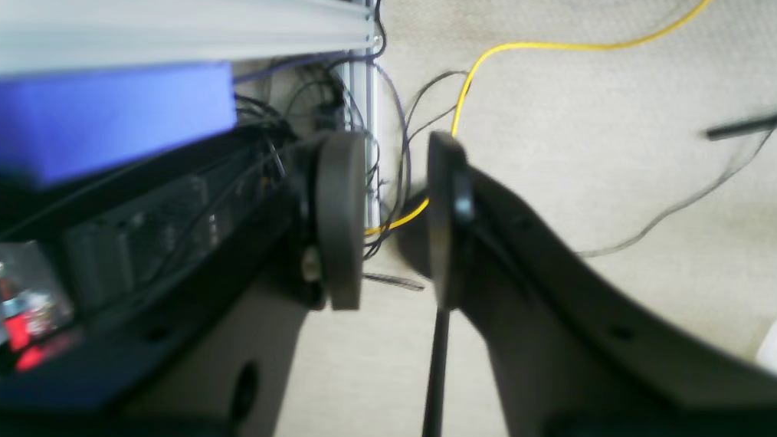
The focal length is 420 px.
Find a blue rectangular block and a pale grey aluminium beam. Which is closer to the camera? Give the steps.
Blue rectangular block: at (71, 118), depth: about 17.6 cm
Pale grey aluminium beam: at (132, 7), depth: about 21.6 cm
Compare the depths: 17.6 < 21.6
Answer: blue rectangular block
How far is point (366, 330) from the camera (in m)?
0.980
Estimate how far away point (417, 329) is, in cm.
95.9
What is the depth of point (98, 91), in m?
0.184
